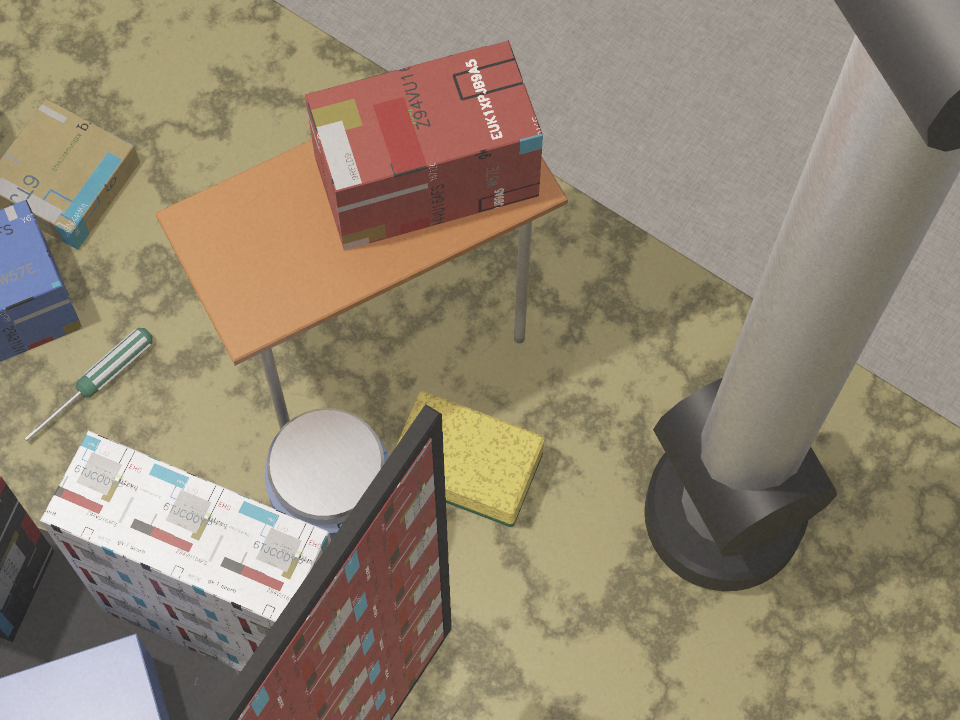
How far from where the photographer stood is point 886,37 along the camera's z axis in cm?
72.5

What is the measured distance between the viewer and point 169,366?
137.3 centimetres

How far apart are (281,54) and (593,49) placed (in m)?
1.101

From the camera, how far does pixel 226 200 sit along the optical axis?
1178 mm

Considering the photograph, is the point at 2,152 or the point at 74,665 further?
the point at 2,152

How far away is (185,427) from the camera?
1357 millimetres

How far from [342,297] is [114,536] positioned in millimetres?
187

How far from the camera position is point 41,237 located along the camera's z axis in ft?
4.353

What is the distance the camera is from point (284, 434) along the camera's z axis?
1.223m

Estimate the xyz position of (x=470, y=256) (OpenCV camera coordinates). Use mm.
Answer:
(-7, -73, 1404)

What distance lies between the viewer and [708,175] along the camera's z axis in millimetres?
2448

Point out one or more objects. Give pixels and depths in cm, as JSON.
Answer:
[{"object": "screwdriver", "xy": [105, 369], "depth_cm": 135.7}, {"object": "sponge", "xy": [483, 459], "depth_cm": 131.4}]

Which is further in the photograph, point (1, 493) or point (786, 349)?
point (1, 493)

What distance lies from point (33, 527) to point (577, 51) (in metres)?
1.400

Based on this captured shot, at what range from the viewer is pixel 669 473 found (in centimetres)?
130.9

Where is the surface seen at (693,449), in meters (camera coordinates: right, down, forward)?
(0.129, 0.054, 1.207)

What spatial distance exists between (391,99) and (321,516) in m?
0.260

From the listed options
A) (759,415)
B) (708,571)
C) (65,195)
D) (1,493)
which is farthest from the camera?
(65,195)
